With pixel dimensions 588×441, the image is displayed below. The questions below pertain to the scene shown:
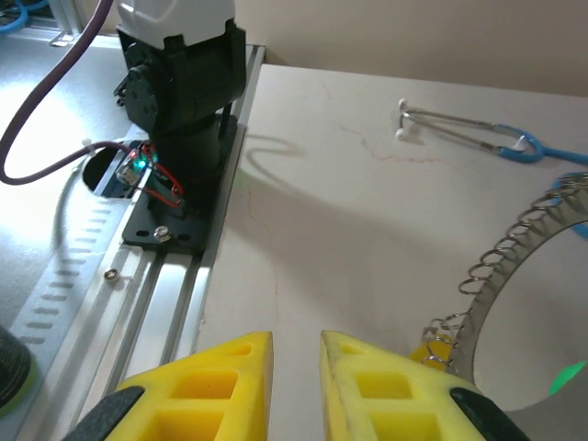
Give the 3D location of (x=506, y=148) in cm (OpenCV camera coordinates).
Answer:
(25.4, -8.5, 42.4)

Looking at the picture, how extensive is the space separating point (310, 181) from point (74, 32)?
0.461 meters

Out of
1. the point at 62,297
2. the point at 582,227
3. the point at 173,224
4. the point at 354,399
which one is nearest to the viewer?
the point at 354,399

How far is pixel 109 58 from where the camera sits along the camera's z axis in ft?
1.677

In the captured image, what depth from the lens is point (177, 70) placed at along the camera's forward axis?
0.789 feet

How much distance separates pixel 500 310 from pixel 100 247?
33.2 cm

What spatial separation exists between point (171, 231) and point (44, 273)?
100mm

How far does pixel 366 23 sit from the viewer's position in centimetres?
53.1

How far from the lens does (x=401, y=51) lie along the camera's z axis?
0.557 metres

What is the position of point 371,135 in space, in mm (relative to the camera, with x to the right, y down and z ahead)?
(96, -103, 436)

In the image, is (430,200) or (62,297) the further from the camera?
(430,200)

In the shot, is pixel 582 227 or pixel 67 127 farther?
pixel 67 127

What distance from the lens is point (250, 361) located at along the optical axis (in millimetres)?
74

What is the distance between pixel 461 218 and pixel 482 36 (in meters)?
0.347

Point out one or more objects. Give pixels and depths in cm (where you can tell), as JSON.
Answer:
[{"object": "blue-tubed stethoscope", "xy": [501, 140], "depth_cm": 45.1}, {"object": "keyring", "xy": [514, 241]}]

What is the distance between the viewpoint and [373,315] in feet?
0.911

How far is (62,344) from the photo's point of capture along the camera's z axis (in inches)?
9.62

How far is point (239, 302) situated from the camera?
27.6cm
